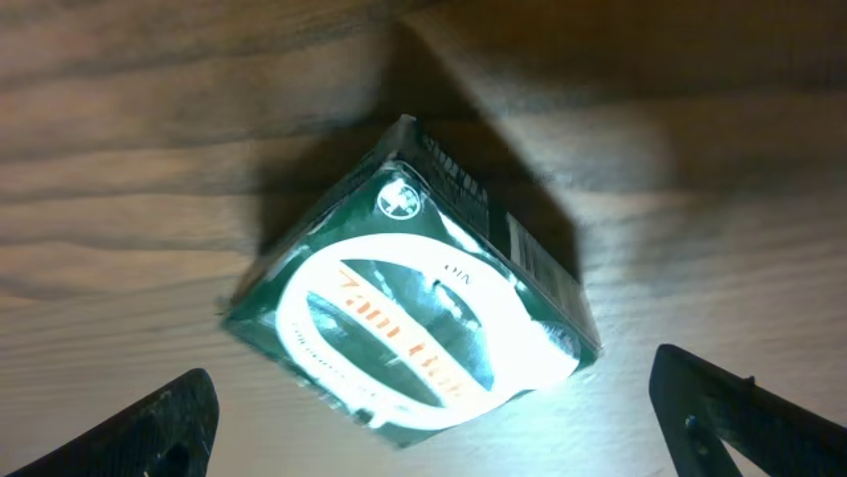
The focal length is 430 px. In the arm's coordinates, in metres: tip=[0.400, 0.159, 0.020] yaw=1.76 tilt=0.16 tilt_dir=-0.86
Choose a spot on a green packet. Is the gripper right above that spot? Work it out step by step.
Green packet: pixel (410, 302)
Going straight down, the gripper lands at: (421, 378)
Gap right in the image ≈ -0.002 m
Gap up in the image ≈ 0.023 m
Image right, in the arm's axes = (cos(yaw), sin(yaw)) = (cos(1.76), sin(1.76)) = (-0.188, 0.982)
Image up, in the arm's axes = (-sin(yaw), cos(yaw)) = (-0.982, -0.188)
Move = gap right × image right + gap up × image up = -0.002 × (-0.188, 0.982) + 0.023 × (-0.982, -0.188) = (-0.022, -0.006) m
Target = tip + move = (0.400, 0.159) + (-0.022, -0.006) = (0.378, 0.153) m
Length of the move = √((-0.022)² + (-0.006)²) = 0.023 m
Lined up (within 0.02 m)? 0.023 ≥ 0.02, so no
